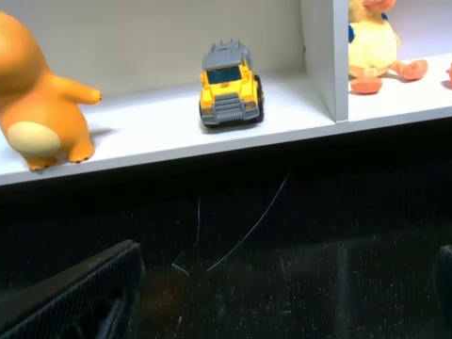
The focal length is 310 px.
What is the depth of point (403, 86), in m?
0.350
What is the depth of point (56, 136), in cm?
27.6
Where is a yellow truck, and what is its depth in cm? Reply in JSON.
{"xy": [231, 103], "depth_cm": 29.0}
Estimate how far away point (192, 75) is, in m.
0.460
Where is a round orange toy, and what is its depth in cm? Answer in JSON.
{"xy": [34, 98], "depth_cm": 26.2}
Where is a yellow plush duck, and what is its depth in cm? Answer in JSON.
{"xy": [373, 37], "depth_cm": 33.9}
